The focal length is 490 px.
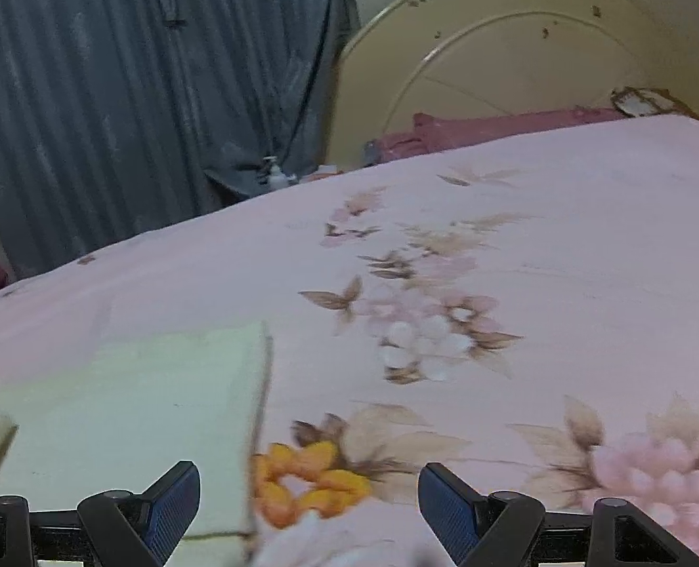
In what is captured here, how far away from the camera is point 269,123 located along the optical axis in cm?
148.3

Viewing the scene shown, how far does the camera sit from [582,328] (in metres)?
0.286

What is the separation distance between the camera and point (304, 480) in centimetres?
22.3

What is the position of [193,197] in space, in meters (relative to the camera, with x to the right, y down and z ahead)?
(-0.493, -0.287, 1.508)

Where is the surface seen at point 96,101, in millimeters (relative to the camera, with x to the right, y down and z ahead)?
(-760, -594, 1298)

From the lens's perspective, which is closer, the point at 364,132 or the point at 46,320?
the point at 46,320

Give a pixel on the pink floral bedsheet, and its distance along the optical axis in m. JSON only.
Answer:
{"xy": [573, 268], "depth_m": 0.344}

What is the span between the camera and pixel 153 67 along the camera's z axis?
1.292 metres

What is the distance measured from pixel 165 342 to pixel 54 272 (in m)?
0.265

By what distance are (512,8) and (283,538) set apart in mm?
1798

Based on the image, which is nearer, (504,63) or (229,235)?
(229,235)

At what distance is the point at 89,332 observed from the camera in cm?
36.8

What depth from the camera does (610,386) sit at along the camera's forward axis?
0.241m

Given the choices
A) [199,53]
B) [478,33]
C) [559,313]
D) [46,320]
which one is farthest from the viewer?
[478,33]

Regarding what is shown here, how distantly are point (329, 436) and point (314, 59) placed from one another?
1.392 meters

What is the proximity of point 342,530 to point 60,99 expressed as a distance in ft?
5.075

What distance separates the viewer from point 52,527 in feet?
0.227

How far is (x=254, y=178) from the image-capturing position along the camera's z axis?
1525mm
